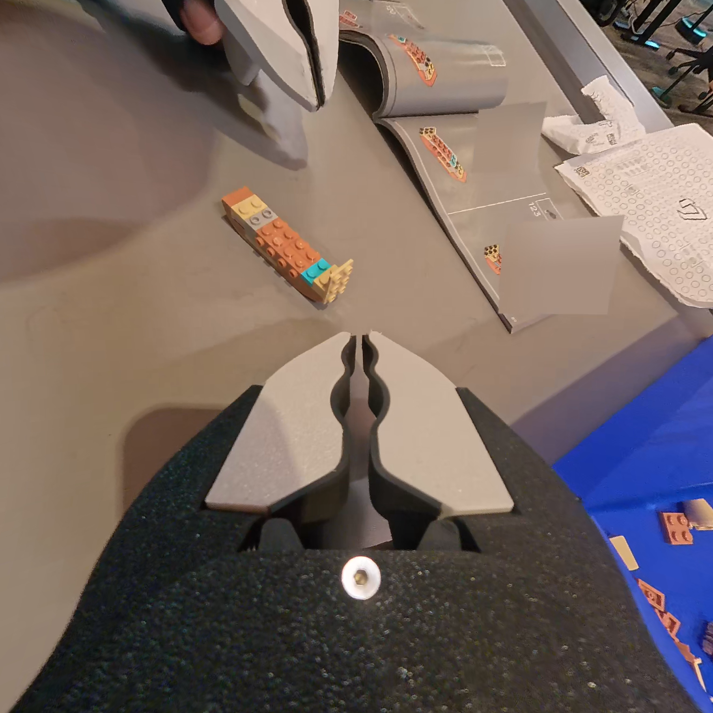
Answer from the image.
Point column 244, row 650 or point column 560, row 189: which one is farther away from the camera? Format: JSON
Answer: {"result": "point column 560, row 189"}
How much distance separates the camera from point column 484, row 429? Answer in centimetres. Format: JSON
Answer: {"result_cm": 8.1}
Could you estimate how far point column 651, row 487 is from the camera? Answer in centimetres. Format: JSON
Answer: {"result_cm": 9.4}
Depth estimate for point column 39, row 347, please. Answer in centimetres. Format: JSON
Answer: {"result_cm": 13.2}
